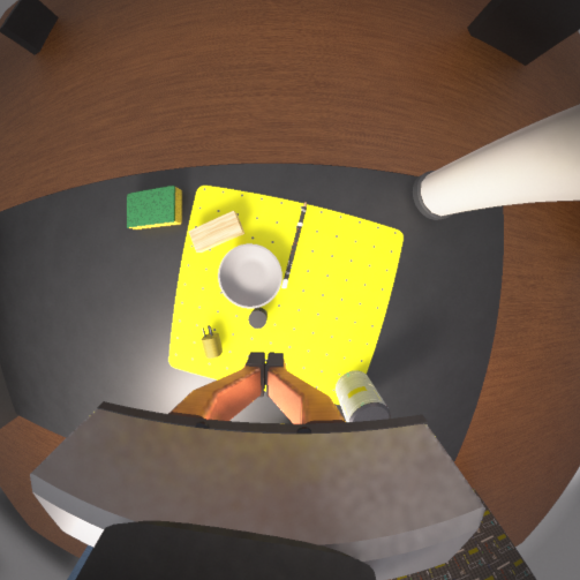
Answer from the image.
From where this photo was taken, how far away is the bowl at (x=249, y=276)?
Roughly 430 millimeters.

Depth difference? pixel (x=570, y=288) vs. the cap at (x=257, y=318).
716 millimeters behind.

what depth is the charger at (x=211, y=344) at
It's about 413 millimeters away.

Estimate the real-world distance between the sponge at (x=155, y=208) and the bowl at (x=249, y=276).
It comes to 198 millimeters.

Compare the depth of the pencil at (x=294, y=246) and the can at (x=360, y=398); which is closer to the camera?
The can is closer to the camera.

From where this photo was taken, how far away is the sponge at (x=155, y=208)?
The camera is 383 millimeters from the sponge at (x=155, y=208).

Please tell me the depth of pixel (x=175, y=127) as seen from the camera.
Roughly 989 millimeters from the viewpoint.

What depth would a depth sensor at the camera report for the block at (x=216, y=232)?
Depth: 395 millimeters.

